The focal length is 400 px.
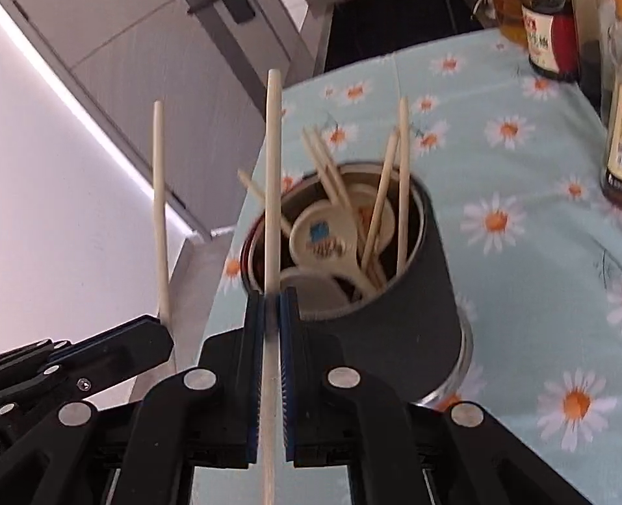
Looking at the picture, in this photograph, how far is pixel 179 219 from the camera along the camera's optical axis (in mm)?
1874

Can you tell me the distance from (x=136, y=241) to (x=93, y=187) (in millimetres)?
319

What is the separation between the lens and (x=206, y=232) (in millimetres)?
1941

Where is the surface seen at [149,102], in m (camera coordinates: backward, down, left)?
(-1.326, -0.555, 0.600)

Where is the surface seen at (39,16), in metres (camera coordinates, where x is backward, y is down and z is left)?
(-1.002, -0.833, 0.969)

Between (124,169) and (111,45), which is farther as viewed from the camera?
(124,169)

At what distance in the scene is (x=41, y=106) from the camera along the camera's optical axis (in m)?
1.207

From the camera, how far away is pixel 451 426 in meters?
0.070

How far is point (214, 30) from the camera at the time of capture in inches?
42.55

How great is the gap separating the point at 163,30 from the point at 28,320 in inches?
43.82

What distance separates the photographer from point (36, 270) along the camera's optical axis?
1.184m

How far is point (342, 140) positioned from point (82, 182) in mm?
1303

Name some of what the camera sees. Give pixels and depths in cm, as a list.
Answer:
- utensil holder [403,304]: 18.1 cm
- daisy-cloth desk [533,162]: 36.5 cm

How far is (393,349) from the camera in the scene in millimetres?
205

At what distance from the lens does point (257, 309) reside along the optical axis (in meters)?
0.113

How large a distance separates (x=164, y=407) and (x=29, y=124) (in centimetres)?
157.2

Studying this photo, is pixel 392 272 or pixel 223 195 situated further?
pixel 223 195

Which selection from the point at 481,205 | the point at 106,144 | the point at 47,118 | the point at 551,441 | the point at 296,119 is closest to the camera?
the point at 551,441
